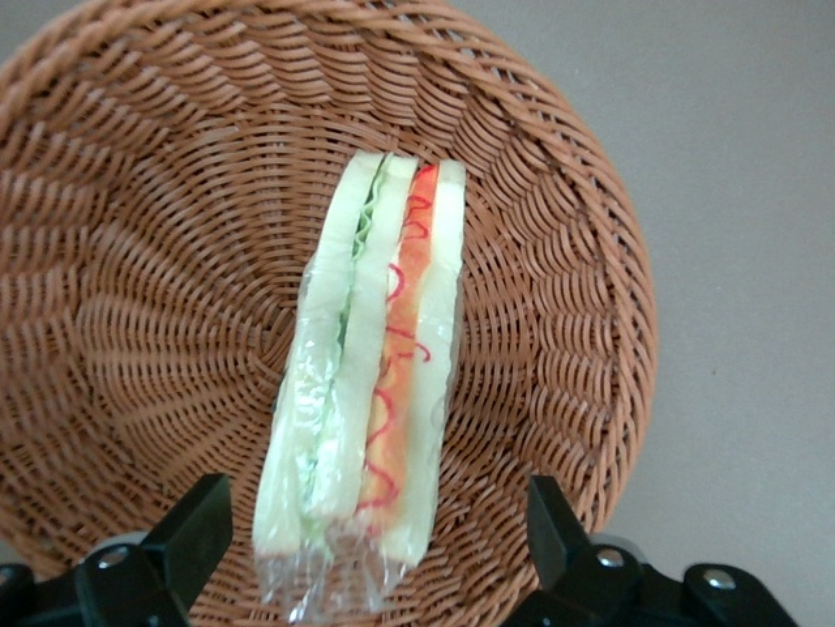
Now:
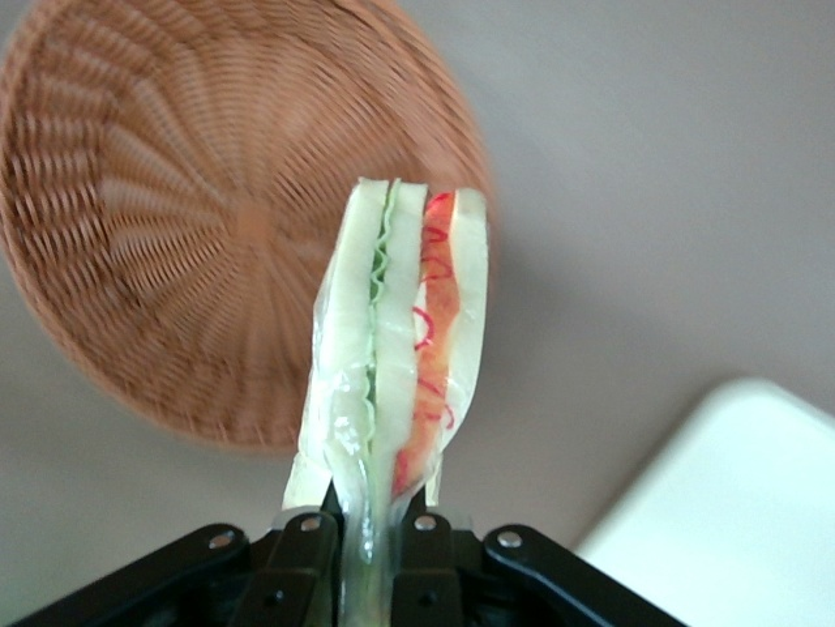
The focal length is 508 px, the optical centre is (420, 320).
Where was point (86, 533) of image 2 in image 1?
out of view
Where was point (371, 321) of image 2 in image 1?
moved
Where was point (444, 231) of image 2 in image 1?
moved
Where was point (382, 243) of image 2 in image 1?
moved
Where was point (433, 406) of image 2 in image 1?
moved
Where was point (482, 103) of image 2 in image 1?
hidden
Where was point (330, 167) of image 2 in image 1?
hidden
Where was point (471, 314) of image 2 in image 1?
moved
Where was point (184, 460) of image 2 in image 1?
hidden
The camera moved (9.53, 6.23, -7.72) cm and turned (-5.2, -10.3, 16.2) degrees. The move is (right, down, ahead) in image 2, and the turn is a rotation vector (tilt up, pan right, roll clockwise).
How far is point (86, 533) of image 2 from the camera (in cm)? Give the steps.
In image 1: out of view, so can't triangulate
Depth ≈ 43.6 cm
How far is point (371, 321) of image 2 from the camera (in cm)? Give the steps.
In image 1: it moved, so can't triangulate
Depth ≈ 13.7 cm
